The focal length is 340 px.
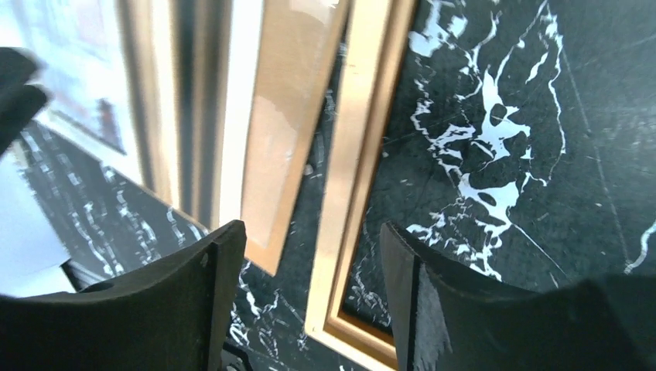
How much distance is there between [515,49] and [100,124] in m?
0.33

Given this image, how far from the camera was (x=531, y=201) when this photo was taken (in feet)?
0.52

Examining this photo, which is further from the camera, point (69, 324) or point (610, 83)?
point (610, 83)

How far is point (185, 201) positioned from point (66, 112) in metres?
0.15

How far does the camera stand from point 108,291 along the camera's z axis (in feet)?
0.23

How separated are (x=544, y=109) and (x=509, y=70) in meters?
0.02

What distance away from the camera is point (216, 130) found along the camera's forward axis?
0.756ft

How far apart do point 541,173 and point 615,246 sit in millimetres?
46

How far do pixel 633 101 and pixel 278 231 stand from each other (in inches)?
8.14

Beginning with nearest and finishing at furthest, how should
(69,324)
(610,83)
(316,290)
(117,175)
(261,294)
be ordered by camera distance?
(69,324) → (610,83) → (316,290) → (261,294) → (117,175)

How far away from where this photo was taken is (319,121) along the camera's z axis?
0.19m

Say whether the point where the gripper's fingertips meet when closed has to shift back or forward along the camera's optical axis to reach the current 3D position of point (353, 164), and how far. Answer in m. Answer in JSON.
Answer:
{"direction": "forward", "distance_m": 0.020}

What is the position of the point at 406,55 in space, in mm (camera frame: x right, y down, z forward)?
(36, -62, 154)

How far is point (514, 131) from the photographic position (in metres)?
0.15

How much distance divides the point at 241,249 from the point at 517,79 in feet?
0.45

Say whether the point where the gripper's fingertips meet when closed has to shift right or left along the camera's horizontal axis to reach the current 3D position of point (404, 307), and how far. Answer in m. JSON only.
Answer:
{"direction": "right", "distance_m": 0.032}

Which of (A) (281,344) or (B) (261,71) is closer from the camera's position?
(B) (261,71)

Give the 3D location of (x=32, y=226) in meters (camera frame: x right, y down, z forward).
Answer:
(-0.465, 0.058, 0.520)

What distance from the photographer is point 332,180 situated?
0.18 metres

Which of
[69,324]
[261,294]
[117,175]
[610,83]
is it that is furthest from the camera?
[117,175]

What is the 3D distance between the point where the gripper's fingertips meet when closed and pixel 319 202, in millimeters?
74

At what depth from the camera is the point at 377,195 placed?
0.20 meters

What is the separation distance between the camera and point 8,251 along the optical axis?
19.84 inches

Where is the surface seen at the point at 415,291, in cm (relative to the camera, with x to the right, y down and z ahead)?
(2.4, 2.8, 9.2)

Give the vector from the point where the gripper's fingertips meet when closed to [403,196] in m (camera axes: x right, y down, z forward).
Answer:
(0.050, -0.013, 0.041)

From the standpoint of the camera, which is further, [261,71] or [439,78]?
[261,71]

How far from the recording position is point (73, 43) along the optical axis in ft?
0.86
